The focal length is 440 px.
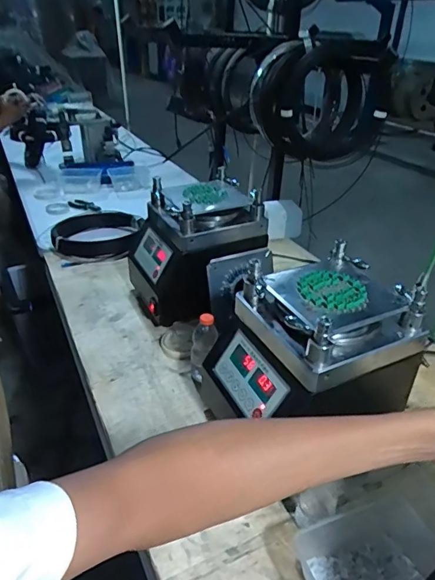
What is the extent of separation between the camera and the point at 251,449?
13.73 inches

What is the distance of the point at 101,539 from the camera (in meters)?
0.304

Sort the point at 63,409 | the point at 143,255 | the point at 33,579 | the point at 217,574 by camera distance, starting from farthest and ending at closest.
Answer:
the point at 63,409, the point at 143,255, the point at 217,574, the point at 33,579

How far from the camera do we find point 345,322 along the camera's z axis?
1.997 feet

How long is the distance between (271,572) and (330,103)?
4.129 ft

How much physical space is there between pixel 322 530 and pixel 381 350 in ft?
0.882

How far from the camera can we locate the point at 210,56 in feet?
4.964

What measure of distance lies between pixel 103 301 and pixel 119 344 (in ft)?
0.583

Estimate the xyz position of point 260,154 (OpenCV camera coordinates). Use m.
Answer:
(0.163, -0.519, 1.700)

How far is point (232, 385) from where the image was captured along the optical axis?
28.77 inches

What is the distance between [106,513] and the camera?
12.00 inches

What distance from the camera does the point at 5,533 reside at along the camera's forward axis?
235 mm

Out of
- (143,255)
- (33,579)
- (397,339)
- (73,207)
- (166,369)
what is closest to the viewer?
(33,579)

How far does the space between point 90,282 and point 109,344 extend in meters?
0.279

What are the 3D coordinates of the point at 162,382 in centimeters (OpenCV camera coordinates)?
(-11.1, 18.6, 89.9)

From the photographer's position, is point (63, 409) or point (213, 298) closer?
point (213, 298)

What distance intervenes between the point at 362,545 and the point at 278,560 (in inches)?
4.65

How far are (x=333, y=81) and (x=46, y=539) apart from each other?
135.5 centimetres

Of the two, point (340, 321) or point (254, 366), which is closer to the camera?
point (340, 321)

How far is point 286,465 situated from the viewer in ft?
1.142

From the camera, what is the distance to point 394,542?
0.608 meters

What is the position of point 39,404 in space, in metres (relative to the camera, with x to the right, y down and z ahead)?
(-0.808, 0.518, 2.011)
